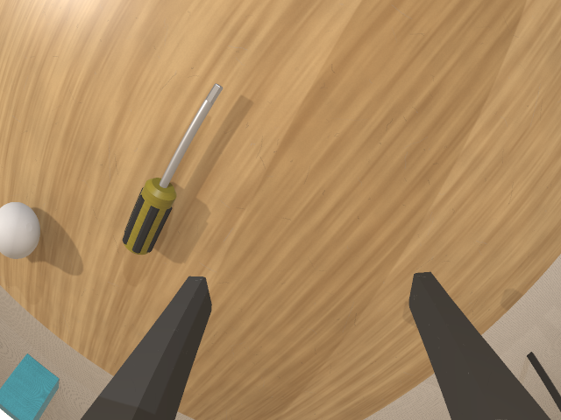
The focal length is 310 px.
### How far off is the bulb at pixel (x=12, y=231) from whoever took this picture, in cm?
17.5 cm

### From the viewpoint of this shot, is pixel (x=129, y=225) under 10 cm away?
no

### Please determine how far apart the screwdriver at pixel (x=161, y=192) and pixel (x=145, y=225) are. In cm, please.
2.4 cm

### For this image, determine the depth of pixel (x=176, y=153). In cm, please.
16.6 cm

